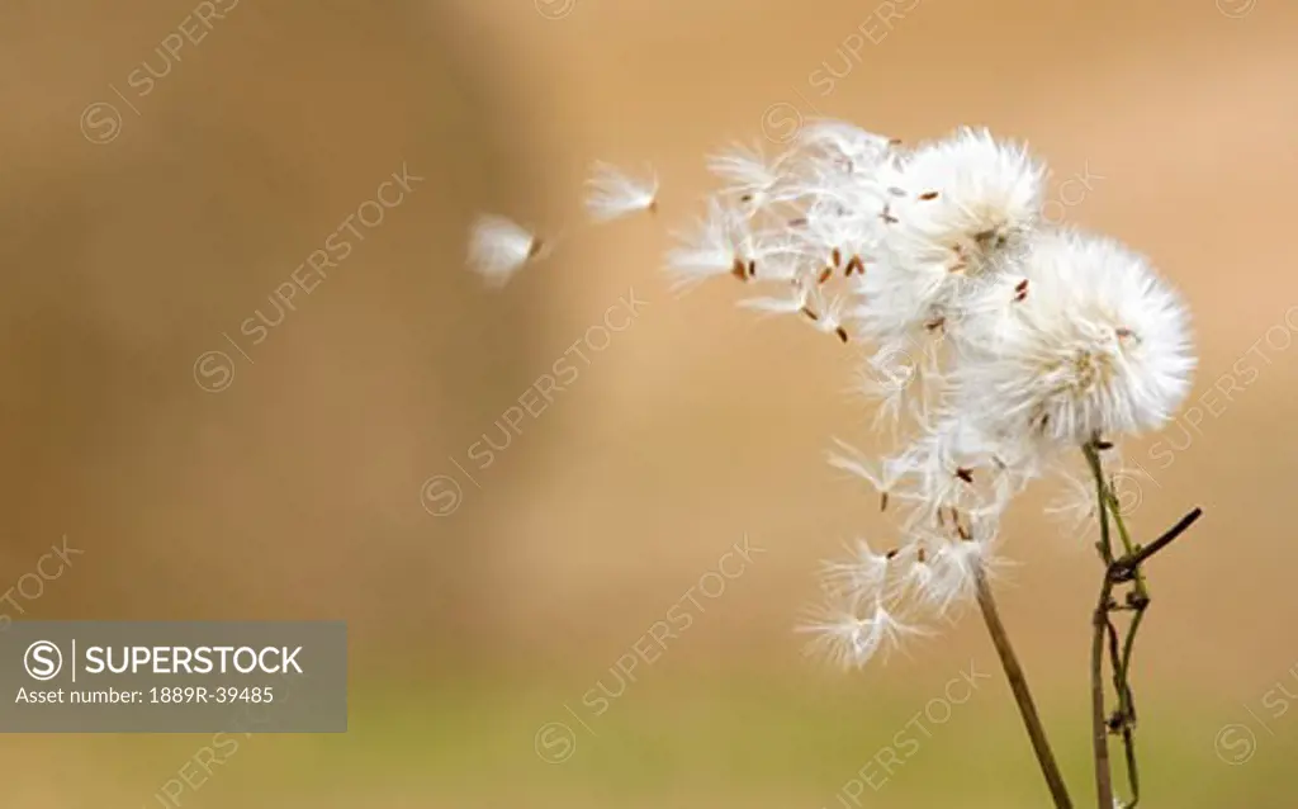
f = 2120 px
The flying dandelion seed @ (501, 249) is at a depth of 27.6 cm.
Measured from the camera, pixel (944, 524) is 25.8 cm away.
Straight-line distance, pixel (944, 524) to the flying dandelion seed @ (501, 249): 6.8 cm.
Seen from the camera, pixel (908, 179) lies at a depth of 24.8 cm.
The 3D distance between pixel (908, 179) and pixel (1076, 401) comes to 3.3 cm.
